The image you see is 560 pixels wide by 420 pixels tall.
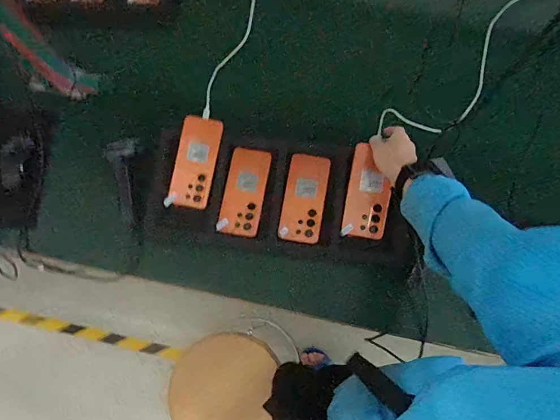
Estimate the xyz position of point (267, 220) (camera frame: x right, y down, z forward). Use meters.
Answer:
(-0.022, 0.022, 0.698)

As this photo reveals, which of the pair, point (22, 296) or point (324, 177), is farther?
point (22, 296)

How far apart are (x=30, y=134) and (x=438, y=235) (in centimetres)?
75.8

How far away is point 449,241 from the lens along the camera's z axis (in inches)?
17.85

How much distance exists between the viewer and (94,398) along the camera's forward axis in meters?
1.307

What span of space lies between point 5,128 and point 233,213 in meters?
0.478

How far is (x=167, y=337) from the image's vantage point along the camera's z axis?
4.295 feet

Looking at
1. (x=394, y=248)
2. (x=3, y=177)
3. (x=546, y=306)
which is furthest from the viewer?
(x=3, y=177)

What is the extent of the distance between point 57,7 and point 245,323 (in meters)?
1.039

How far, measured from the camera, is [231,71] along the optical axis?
2.406 feet

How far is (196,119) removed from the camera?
0.738 metres

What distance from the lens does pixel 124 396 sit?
4.236 ft

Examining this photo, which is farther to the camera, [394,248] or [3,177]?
[3,177]

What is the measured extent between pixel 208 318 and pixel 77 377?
531mm

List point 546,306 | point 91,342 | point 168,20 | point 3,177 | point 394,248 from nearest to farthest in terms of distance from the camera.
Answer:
point 546,306 → point 394,248 → point 3,177 → point 168,20 → point 91,342

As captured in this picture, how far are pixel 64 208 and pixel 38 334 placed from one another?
90.4 cm

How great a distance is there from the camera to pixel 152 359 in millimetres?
1293

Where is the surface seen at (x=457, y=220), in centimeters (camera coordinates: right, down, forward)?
(21.9, 1.4, 46.1)

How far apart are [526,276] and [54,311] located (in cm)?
149.0

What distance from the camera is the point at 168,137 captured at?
0.736 metres

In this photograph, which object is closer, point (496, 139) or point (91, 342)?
point (496, 139)

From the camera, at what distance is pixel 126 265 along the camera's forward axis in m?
0.701

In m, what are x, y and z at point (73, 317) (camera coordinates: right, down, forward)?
(-0.753, 0.397, 1.339)
